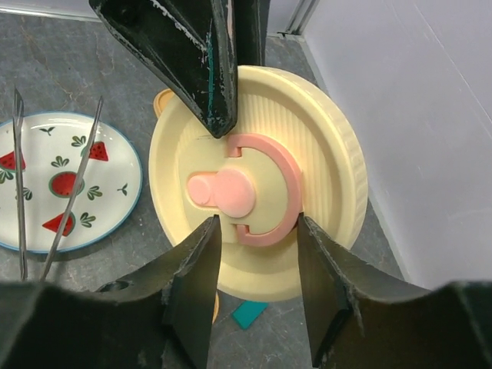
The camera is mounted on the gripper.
Q1. how far is the smooth tan oval lid @ [283, 168] off the gripper centerline, left or right? A rough figure will do.
A1. right: 0.01 metres

Q2. Find the distance between the smooth tan oval lid @ [283, 168] and the camera. A rough figure will do.
A2. about 0.15 metres

